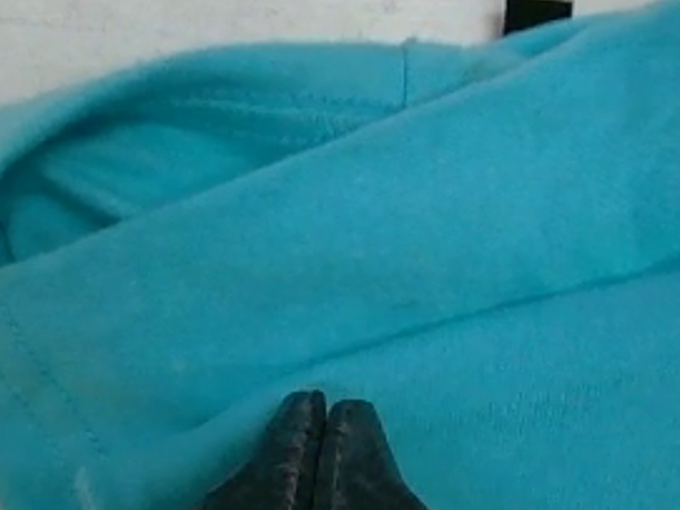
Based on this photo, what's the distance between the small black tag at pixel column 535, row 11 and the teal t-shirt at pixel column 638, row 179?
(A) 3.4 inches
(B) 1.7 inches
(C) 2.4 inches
B
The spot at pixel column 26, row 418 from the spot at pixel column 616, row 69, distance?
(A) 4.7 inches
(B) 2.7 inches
A
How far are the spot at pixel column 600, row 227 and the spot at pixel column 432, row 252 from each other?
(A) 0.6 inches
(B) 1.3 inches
B
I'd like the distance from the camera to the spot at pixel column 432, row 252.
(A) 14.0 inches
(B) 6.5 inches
B
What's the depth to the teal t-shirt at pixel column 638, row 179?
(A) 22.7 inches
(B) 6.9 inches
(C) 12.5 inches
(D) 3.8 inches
B
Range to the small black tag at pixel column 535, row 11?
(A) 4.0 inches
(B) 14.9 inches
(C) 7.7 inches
C
